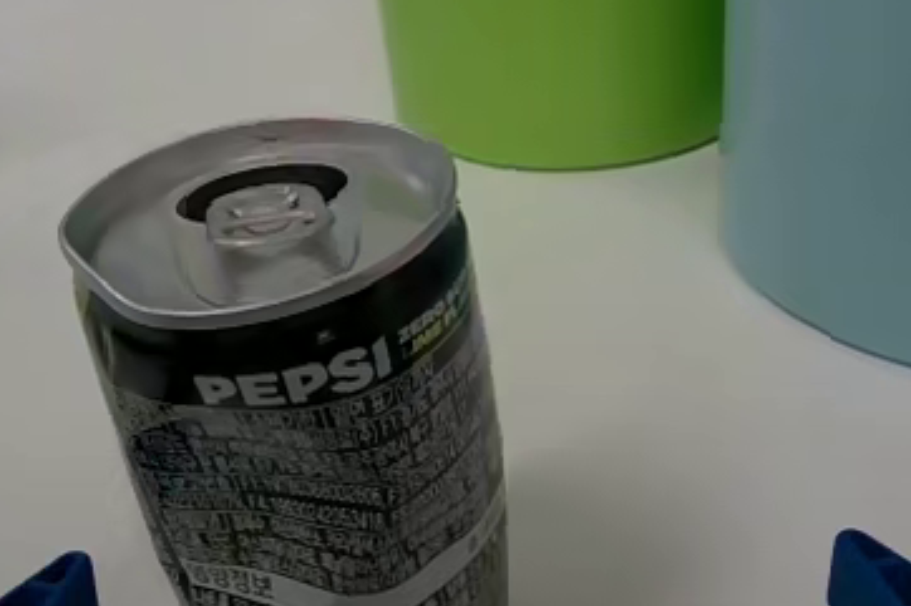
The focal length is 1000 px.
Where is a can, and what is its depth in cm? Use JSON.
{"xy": [298, 388], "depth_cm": 11.8}
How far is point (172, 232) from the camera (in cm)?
13.0
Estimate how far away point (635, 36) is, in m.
0.324
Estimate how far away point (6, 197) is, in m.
0.383
